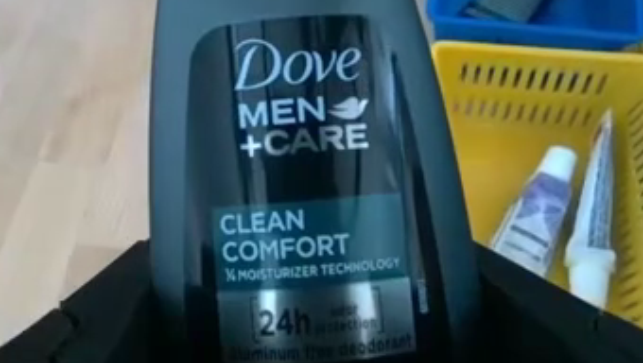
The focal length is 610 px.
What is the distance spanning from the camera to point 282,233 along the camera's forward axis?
73mm

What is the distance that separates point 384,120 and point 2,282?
1.071 feet

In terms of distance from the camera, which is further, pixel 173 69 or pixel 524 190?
pixel 524 190

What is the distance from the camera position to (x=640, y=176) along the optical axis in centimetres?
31.1

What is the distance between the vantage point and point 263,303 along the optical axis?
2.86 inches

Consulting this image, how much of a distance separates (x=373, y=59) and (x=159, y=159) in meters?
0.030

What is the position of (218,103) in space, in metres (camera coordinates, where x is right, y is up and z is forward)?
(-0.013, 0.010, 0.074)

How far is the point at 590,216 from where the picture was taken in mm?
314

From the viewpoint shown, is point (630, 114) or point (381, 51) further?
point (630, 114)

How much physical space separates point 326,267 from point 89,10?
1.402ft

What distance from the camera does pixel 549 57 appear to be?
0.328 meters

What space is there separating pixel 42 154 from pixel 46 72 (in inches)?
2.73

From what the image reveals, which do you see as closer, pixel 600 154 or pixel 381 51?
pixel 381 51

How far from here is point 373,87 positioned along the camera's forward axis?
76mm

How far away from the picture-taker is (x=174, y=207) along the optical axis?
0.077 metres

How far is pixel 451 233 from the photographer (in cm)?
8.0

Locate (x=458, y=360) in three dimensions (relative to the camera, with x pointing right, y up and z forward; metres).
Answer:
(0.017, -0.022, 0.079)

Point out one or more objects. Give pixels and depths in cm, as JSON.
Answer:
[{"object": "dark oval bottle", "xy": [295, 125], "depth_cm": 7.3}, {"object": "bins", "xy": [534, 161], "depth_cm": 36.0}]
